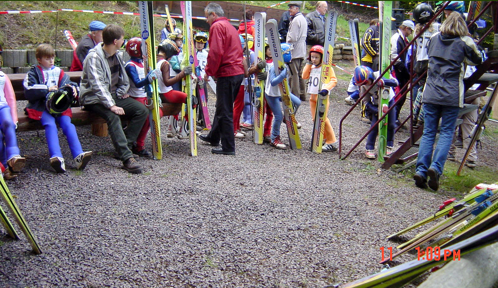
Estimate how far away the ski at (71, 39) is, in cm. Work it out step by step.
Edge pixels: (65, 29), (75, 49)
Actual size ~ 41.2 cm
Apparent size = sqrt((75 - 65)**2 + (49 - 29)**2) = 22 px
Focal length ~ 410 px
Depth = focal length * actual size / apparent size = 410 * 41.2 / 22 = 767.8 cm
